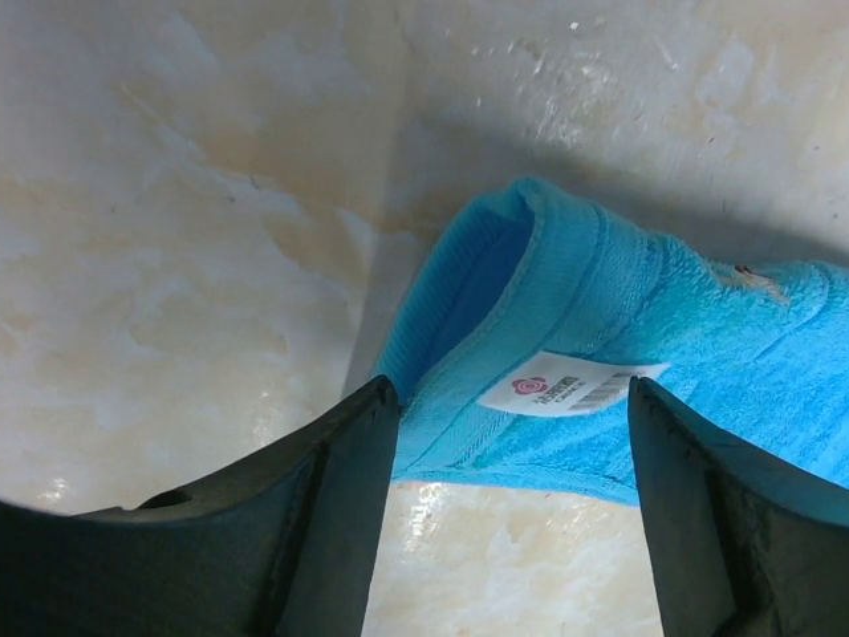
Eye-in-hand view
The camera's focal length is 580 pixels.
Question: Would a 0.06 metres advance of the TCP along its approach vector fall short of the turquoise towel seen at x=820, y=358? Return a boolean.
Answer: false

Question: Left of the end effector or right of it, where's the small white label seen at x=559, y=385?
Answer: Right, no doubt.

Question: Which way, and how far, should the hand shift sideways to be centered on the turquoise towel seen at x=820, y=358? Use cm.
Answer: For the turquoise towel seen at x=820, y=358: 11.0 centimetres right.

